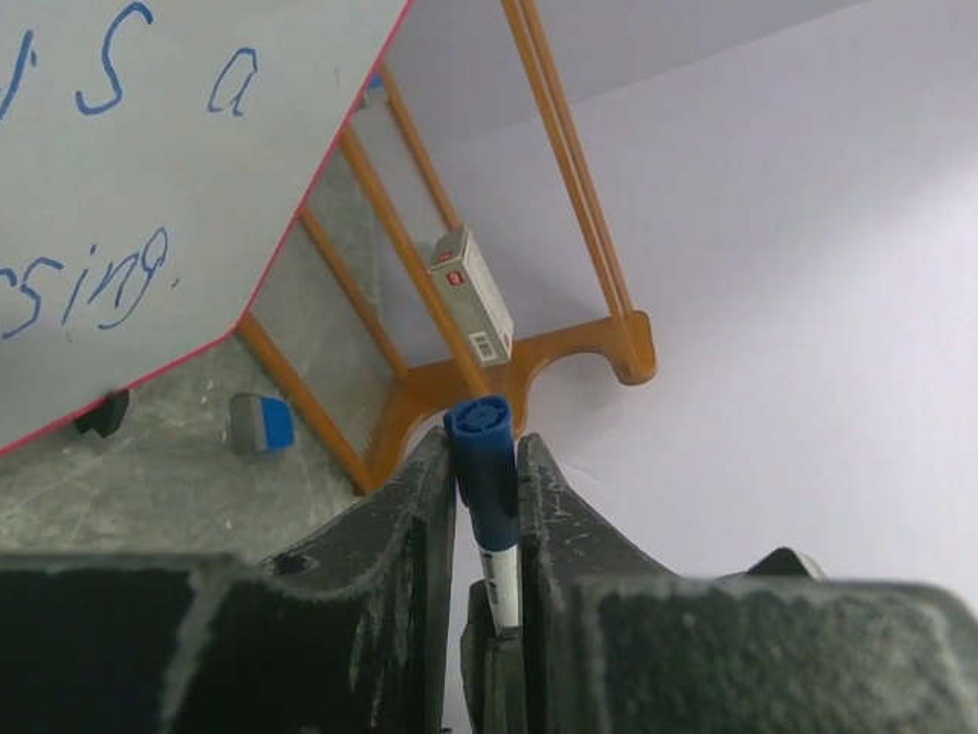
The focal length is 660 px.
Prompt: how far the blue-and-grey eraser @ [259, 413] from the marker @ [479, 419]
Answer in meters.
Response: 0.428 meters

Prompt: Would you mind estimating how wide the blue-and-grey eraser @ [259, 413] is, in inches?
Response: 1.9 inches

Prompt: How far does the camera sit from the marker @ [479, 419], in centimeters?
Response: 13.3 centimeters

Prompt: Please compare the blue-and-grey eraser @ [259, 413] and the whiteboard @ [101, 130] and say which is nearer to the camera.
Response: the whiteboard

